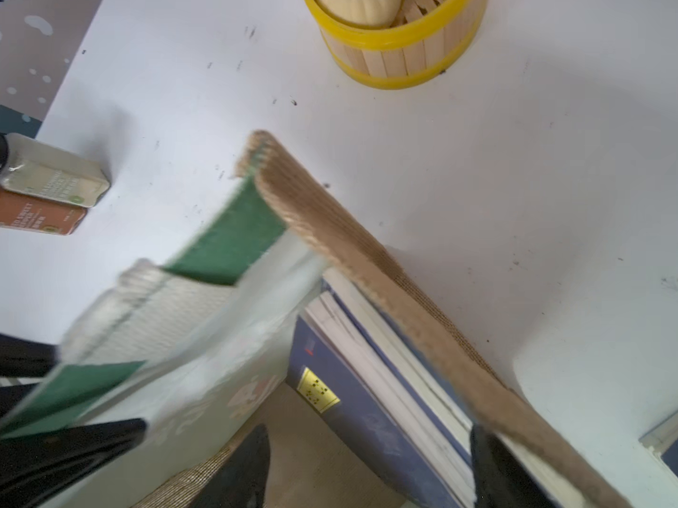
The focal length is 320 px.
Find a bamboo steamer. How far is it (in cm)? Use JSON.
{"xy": [393, 57], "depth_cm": 27.5}
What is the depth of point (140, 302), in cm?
8.9
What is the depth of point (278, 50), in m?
0.35
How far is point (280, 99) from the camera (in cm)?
34.5
